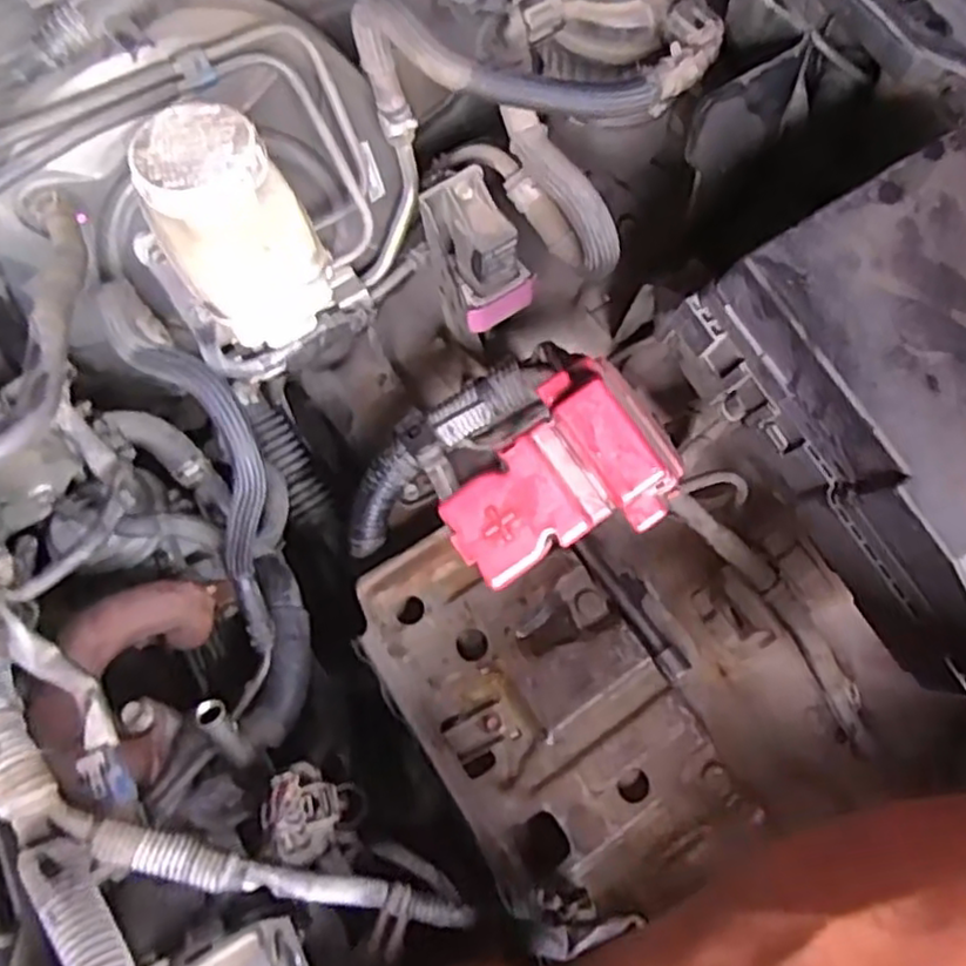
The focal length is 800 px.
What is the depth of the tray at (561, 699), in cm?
51.5
